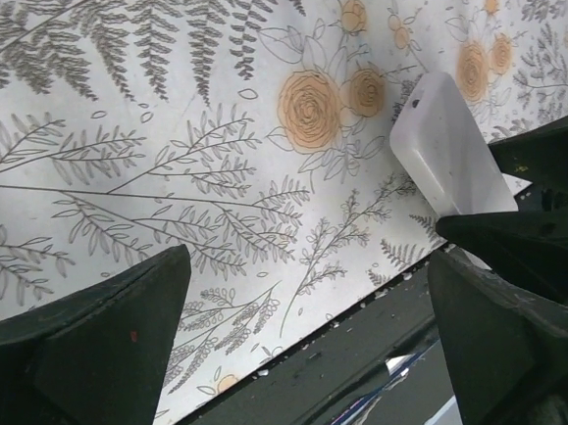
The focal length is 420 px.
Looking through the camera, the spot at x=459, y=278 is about 11.7 cm away.
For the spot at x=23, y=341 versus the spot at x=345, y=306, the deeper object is the spot at x=345, y=306.
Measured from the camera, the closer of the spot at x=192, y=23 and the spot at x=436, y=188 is the spot at x=192, y=23.
